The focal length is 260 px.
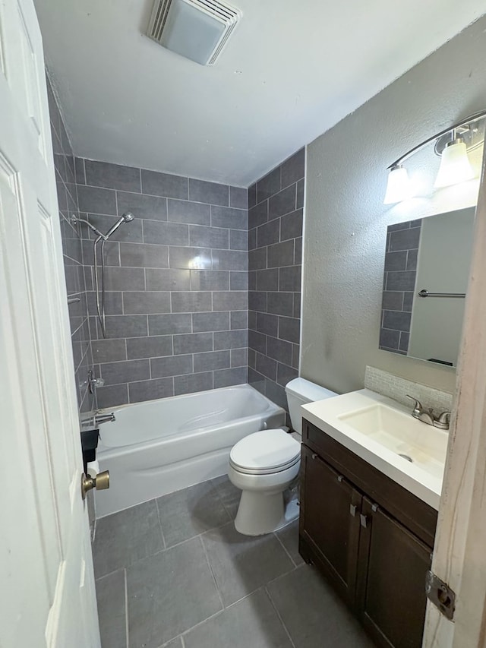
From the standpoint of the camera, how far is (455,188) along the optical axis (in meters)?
1.13

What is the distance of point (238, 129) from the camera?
1.70m

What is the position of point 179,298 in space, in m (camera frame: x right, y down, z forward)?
(-0.60, -0.24, 2.50)

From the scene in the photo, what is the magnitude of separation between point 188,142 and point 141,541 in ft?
8.49

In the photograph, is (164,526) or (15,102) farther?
(164,526)

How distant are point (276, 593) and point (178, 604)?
48cm

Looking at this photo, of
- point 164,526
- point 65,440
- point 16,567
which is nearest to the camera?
point 16,567

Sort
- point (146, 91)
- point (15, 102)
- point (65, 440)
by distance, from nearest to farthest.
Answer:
point (15, 102), point (65, 440), point (146, 91)

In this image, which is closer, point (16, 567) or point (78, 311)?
point (16, 567)

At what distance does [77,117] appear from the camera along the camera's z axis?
158cm

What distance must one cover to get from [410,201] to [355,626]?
6.45 feet

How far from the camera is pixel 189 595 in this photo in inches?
51.0

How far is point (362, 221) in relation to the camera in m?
1.54

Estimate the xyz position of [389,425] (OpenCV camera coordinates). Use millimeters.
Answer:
(718, 500, 1301)

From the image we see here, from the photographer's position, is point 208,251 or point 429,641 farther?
point 208,251

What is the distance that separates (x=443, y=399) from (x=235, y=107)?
73.1 inches

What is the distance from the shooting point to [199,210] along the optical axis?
2.47 meters

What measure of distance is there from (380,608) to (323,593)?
0.38m

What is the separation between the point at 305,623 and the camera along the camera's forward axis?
1184mm

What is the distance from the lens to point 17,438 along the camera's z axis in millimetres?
347

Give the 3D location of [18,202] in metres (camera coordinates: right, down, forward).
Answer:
(-0.35, -0.19, 0.41)

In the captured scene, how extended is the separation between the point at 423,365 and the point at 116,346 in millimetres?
2245

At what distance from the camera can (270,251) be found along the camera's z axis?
7.73 ft
